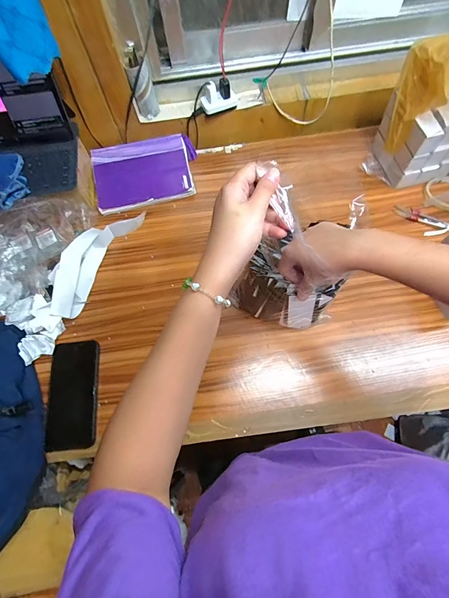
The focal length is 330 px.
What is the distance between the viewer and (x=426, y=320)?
22.47 inches

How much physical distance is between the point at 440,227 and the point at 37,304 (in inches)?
30.11

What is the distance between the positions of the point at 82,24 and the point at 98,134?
0.668ft

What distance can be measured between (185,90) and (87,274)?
17.76 inches

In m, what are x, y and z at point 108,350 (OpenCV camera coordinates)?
(-0.206, 0.090, 0.580)

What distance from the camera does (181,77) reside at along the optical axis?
2.211ft

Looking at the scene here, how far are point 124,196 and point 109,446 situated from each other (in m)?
0.56

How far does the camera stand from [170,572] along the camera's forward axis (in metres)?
0.23

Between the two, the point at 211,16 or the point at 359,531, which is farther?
the point at 211,16

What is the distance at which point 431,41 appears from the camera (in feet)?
1.65

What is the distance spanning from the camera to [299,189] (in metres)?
0.73

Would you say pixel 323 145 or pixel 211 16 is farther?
pixel 323 145

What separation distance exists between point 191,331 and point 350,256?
0.19 meters

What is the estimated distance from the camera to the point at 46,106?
0.58 m

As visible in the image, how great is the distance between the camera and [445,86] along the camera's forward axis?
501mm

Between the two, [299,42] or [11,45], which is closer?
[11,45]

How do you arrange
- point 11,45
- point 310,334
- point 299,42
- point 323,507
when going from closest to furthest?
point 323,507 < point 11,45 < point 310,334 < point 299,42

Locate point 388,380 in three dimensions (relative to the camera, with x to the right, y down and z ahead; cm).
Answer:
(27.2, 13.5, 54.3)

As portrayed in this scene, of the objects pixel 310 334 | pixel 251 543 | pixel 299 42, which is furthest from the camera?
pixel 299 42

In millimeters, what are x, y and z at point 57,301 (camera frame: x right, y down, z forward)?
(-294, 4, 577)

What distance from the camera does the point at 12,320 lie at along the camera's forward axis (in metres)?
0.58

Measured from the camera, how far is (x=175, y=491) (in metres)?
1.26

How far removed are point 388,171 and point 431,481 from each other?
639mm
